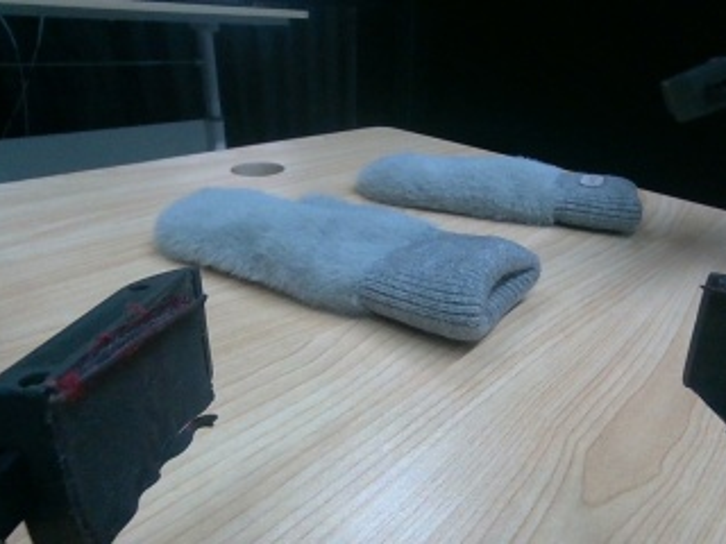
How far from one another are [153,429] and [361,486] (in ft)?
0.324

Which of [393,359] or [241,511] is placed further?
[393,359]

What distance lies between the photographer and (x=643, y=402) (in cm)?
19.0

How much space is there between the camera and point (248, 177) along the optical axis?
0.450m

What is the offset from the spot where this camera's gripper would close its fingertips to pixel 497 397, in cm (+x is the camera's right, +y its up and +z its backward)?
(3.6, -4.3, -8.1)

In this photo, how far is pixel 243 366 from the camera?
21.2cm

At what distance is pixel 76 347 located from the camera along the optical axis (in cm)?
6.4

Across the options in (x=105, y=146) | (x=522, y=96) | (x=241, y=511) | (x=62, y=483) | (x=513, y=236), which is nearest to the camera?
(x=62, y=483)

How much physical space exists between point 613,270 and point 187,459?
0.840 feet

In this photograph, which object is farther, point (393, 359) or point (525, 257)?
point (525, 257)

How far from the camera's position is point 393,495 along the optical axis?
0.154 metres

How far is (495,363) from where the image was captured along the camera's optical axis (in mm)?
214

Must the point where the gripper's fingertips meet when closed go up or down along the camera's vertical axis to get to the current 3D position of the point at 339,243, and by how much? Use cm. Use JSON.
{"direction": "up", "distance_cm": 2.2}

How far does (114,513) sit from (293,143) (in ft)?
1.771

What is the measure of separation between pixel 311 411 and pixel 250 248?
0.372 ft

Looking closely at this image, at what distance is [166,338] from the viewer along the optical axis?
7.7 cm

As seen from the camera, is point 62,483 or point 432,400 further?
point 432,400

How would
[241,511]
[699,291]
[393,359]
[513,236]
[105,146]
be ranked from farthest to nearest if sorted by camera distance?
[105,146], [513,236], [699,291], [393,359], [241,511]

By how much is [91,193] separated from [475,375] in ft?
1.129

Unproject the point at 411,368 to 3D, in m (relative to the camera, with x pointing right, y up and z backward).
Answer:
(0.021, -0.041, -0.211)

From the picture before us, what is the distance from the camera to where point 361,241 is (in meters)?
0.263

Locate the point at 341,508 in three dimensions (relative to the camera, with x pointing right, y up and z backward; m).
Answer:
(-0.006, -0.072, -0.150)

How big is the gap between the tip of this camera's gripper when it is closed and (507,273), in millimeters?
134

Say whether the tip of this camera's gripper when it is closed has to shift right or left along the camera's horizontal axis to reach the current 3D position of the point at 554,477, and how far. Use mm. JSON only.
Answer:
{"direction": "right", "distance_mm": 45}

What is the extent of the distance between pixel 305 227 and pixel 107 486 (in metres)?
0.212

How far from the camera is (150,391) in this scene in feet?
0.241

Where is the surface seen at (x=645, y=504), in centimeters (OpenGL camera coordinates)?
(8.9, -7.4, -14.8)
